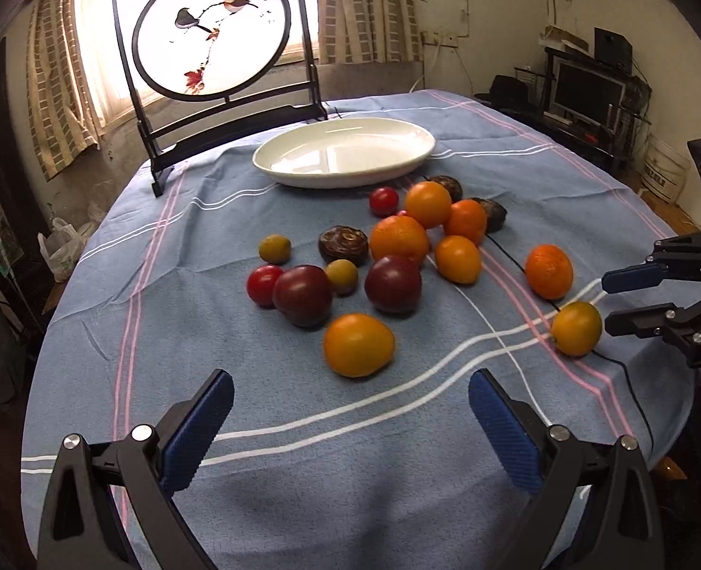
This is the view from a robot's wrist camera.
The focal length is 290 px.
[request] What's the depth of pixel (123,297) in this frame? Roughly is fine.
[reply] Around 241mm.
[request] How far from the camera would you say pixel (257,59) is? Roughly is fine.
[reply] Roughly 397mm from the viewpoint.
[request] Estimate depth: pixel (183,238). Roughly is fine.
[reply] It's about 273mm away.
